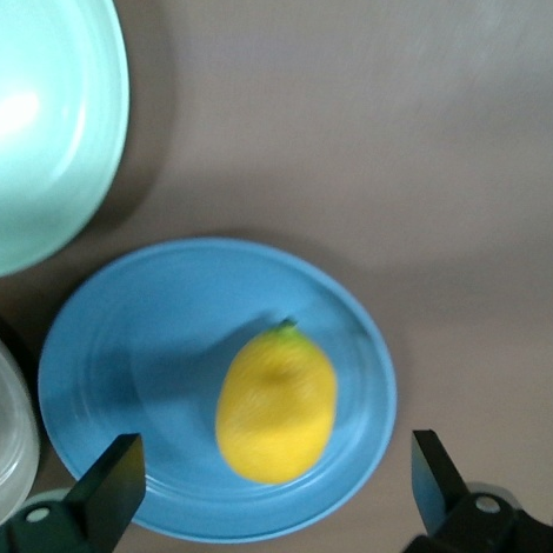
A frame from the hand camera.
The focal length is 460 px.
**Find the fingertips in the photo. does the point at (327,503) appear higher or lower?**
lower

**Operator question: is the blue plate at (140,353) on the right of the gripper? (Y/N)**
N

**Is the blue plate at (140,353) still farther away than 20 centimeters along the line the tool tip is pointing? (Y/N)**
N

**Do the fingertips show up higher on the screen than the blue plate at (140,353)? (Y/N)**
N

